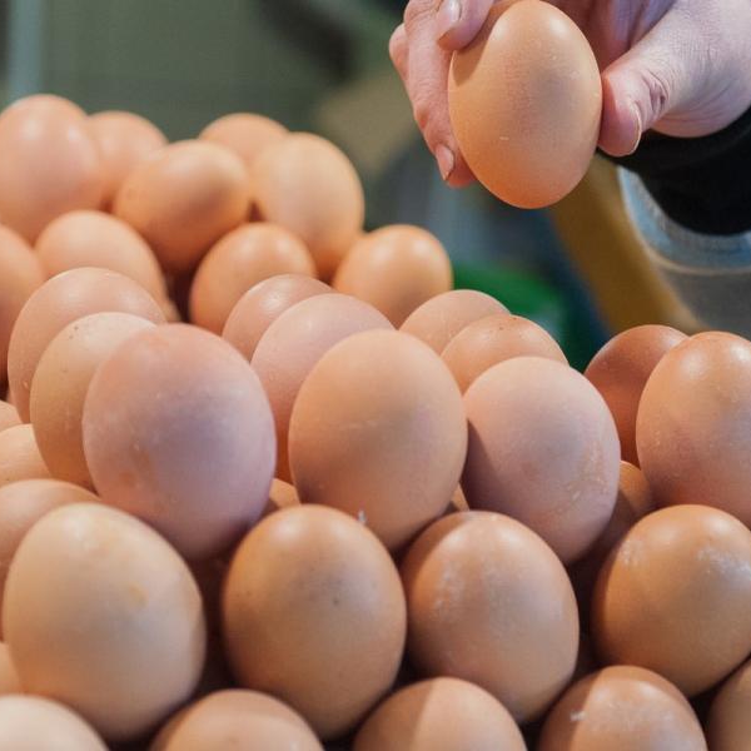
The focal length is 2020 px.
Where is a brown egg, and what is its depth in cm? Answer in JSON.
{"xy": [104, 617], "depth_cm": 44.2}
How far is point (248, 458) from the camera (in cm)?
47.4
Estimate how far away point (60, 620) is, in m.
0.441
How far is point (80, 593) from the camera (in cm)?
44.2
